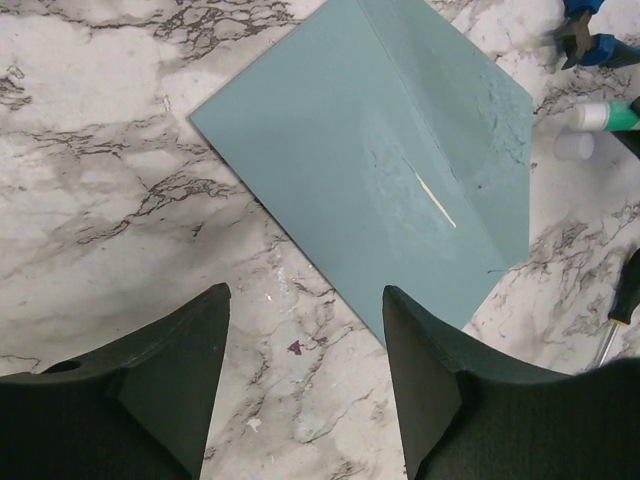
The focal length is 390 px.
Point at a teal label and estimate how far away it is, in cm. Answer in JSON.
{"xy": [623, 119], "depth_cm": 25.4}
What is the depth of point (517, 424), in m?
0.051
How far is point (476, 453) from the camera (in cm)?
6.2
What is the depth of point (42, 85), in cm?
14.8
